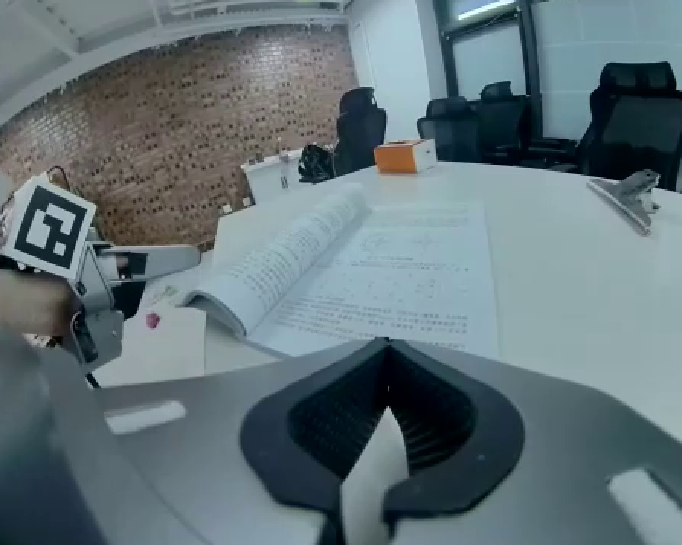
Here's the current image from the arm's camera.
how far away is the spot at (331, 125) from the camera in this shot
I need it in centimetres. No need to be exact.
The depth of the spot at (331, 125) is 274 centimetres.
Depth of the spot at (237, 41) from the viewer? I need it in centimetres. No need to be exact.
In this image, the depth of the spot at (237, 41) is roughly 181 centimetres.
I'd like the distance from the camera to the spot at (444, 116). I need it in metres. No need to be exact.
The spot at (444, 116) sits 1.33 metres from the camera.
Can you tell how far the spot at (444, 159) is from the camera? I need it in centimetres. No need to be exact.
From where the picture was taken, the spot at (444, 159) is about 141 centimetres away.
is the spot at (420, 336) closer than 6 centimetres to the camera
No
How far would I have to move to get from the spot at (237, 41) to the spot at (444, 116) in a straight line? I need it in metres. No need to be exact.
Measured point to point, the spot at (237, 41) and the spot at (444, 116) are 2.57 metres apart.
